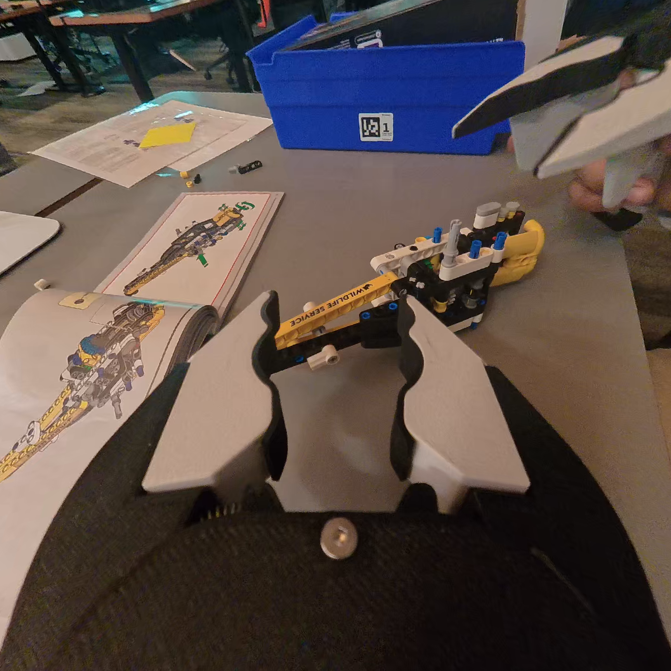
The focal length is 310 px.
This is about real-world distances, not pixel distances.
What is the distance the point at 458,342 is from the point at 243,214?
0.958 feet

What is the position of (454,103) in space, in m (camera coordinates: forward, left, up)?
(0.314, -0.124, 0.243)

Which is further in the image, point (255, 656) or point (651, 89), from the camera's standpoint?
point (651, 89)

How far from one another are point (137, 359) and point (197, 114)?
531mm

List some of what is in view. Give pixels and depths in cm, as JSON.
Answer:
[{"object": "partly built Lego model", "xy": [448, 271], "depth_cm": 16.0}, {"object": "blue bin", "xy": [374, 85], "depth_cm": 32.1}, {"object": "grey table", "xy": [374, 194], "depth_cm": 32.8}, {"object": "open instruction booklet", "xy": [198, 250], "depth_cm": 29.7}, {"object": "long yellow tail beam", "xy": [334, 307], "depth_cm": 16.3}]

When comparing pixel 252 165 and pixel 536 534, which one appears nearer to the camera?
pixel 536 534

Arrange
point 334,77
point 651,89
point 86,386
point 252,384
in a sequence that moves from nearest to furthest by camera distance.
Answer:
1. point 252,384
2. point 651,89
3. point 86,386
4. point 334,77

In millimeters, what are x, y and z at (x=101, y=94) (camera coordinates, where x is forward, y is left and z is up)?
(3298, 2484, 2569)

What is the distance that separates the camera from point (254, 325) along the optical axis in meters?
0.109

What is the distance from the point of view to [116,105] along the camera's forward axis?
2.963m

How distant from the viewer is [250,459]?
2.69 inches

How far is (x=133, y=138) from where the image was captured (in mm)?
490

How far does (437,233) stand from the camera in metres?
0.180

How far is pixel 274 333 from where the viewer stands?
0.105 meters

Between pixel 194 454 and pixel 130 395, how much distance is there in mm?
156

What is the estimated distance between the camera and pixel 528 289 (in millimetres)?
228

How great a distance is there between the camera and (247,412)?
77 millimetres

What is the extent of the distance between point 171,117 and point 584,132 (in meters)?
0.631
